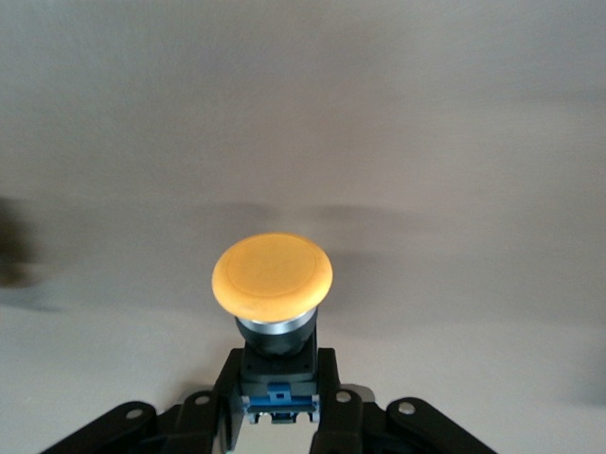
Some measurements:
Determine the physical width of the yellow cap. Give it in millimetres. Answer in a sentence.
From the image, the width of the yellow cap is estimated at 37 millimetres.

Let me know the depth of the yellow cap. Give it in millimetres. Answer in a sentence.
Along the camera's viewing axis, the yellow cap is 112 millimetres out.

